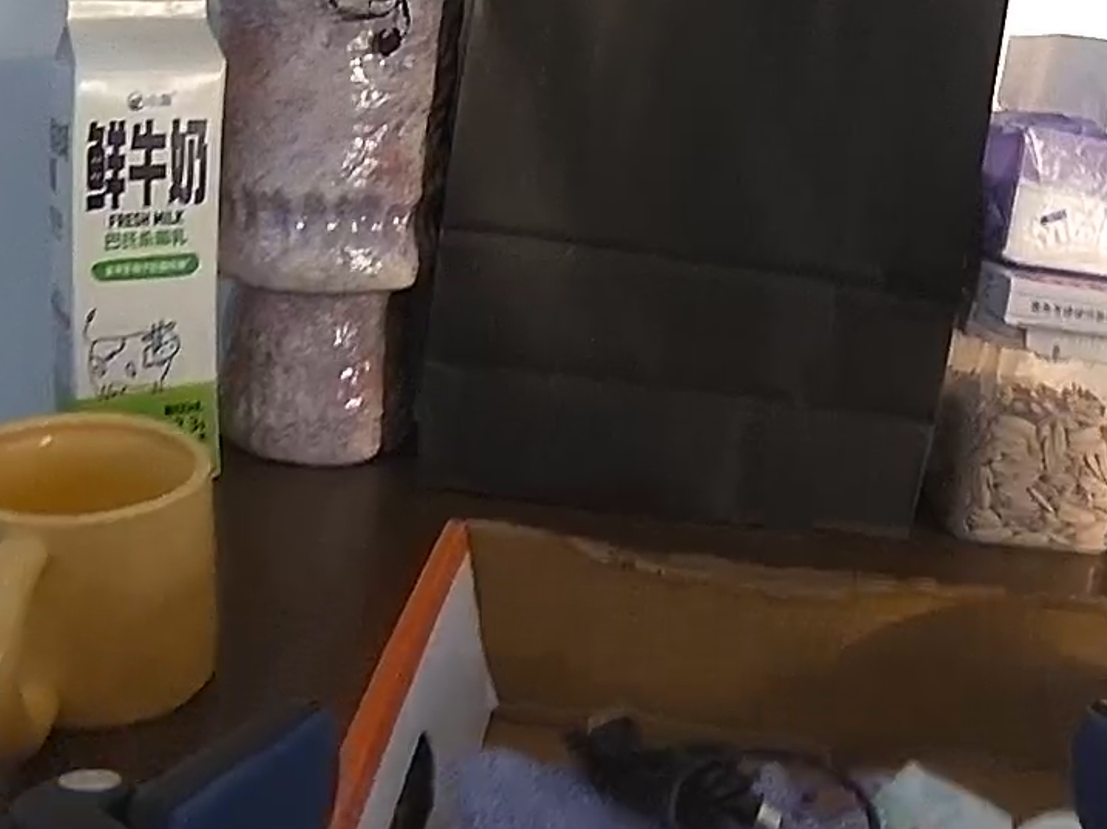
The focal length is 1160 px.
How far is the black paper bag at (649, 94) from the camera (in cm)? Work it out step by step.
Actual span ≈ 24.6 cm
Endpoints: (463, 70), (982, 138)
Apparent span = sqrt((982 - 463)^2 + (138 - 70)^2) = 523 px
Depth = focal length * actual span / apparent span = 1160 * 24.6 / 523 = 54.6 cm
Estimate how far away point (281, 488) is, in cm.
52.9
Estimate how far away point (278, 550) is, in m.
0.471
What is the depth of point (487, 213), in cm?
53.1
